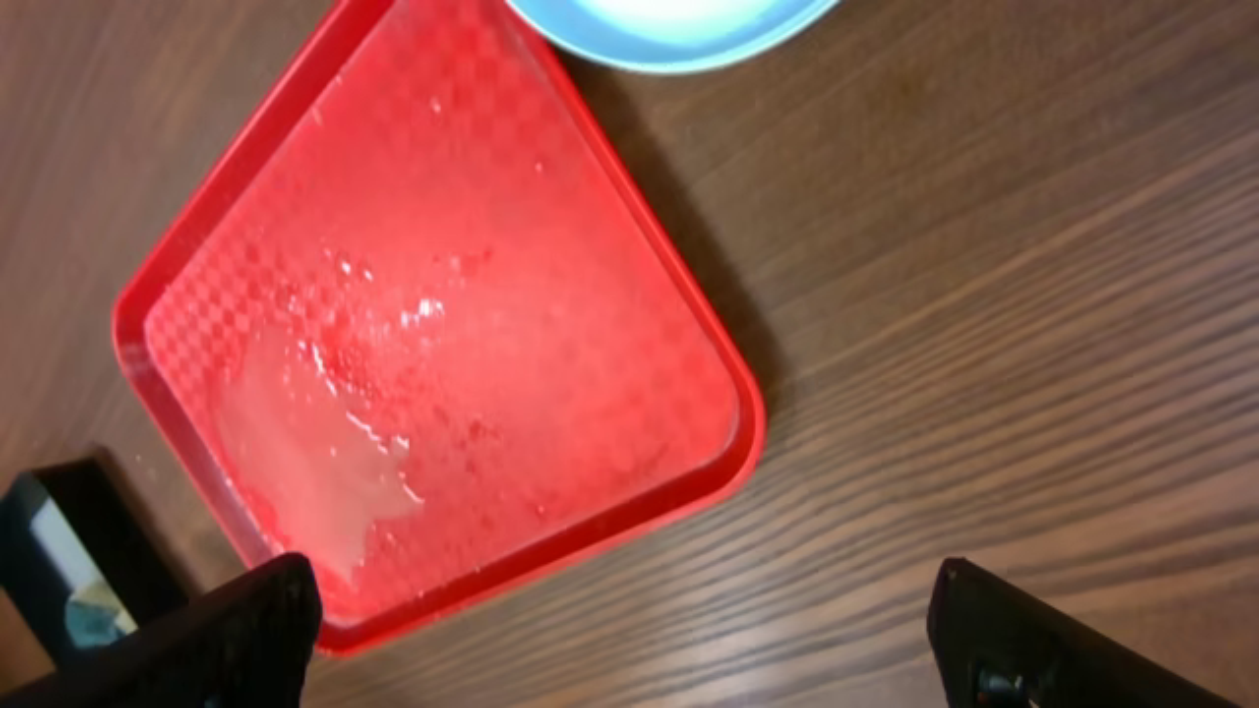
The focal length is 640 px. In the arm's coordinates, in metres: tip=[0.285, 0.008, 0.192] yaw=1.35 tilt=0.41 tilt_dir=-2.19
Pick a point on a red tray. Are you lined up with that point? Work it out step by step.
Red tray: pixel (435, 366)
Spot straight below the gripper: (800, 317)
Gap right in the picture ≈ -0.196 m
Gap up in the picture ≈ -0.045 m
Picture right, in the arm's axes = (cos(yaw), sin(yaw)) = (cos(1.35), sin(1.35)) = (0.219, 0.976)
Picture up, in the arm's axes = (-sin(yaw), cos(yaw)) = (-0.976, 0.219)
Move = gap right × picture right + gap up × picture up = -0.196 × (0.219, 0.976) + (-0.045) × (-0.976, 0.219) = (0.001, -0.201) m
Target = tip + move = (0.285, 0.008) + (0.001, -0.201) = (0.286, -0.193) m
Distance to move = √(0.001² + (-0.201)²) = 0.201 m
Lined up (within 0.02 m)? 0.201 ≥ 0.02, so no
